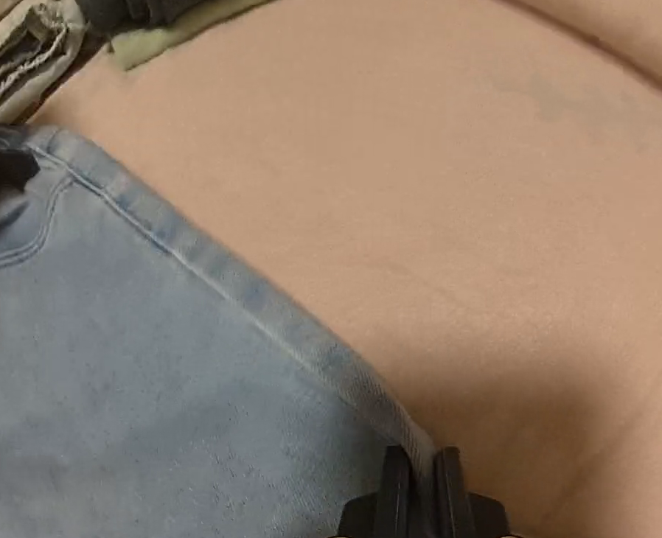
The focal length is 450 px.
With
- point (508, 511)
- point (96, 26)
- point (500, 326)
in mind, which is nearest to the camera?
point (508, 511)

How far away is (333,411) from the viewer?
110 millimetres

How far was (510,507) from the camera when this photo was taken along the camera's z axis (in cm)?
9.0

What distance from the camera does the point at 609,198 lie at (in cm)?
13.1

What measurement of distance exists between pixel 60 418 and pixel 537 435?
0.472 feet

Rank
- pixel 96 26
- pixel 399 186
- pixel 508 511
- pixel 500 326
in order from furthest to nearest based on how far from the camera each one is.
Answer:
1. pixel 96 26
2. pixel 399 186
3. pixel 500 326
4. pixel 508 511

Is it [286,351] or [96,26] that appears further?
[96,26]

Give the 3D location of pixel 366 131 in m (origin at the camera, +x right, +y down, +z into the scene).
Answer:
(0.011, -0.051, 0.161)

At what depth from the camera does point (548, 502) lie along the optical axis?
0.289 feet

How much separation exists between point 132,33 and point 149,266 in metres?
0.168

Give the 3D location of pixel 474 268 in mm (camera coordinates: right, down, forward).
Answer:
(41, -1, 125)

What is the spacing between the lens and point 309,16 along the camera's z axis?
22.0cm

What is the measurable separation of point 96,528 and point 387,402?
0.095 m

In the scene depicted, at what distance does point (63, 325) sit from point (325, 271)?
0.096m

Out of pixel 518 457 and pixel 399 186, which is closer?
pixel 518 457

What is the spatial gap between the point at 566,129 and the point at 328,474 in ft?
0.481

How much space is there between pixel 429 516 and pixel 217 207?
0.381 feet

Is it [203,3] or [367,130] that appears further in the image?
[203,3]

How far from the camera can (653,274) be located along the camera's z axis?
11.4 centimetres

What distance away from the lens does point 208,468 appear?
0.109 meters

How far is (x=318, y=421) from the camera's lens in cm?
11.0

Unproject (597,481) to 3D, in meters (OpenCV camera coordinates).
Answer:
(0.064, 0.051, 0.088)

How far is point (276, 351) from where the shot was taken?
121 mm
